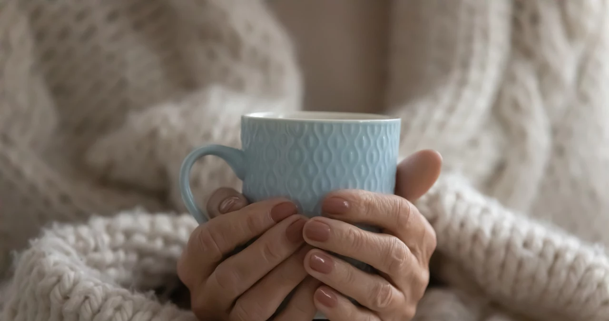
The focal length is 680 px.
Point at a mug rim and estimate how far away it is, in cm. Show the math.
Location: (321, 116)
Edges: (243, 115), (399, 119)
Size in the image = √((399 - 243)² + (119 - 115)²) = 156 px
True size ≈ 9.5 cm
Depth = focal length × true size / size in the image = 680 × 9.5 / 156 = 41.4 cm
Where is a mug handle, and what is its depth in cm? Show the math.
Location: (195, 156)
Edges: (183, 201), (230, 147)
Size in the image = √((230 - 183)² + (201 - 147)²) = 72 px
True size ≈ 4.1 cm
Depth = focal length × true size / size in the image = 680 × 4.1 / 72 = 38.7 cm
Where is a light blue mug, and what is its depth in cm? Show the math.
Location: (306, 157)
Edges: (180, 174), (397, 146)
Size in the image = √((397 - 180)² + (174 - 146)²) = 219 px
True size ≈ 11.6 cm
Depth = focal length × true size / size in the image = 680 × 11.6 / 219 = 36.0 cm
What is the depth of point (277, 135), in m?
0.358
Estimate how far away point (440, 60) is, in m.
0.560
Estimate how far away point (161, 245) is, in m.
0.441
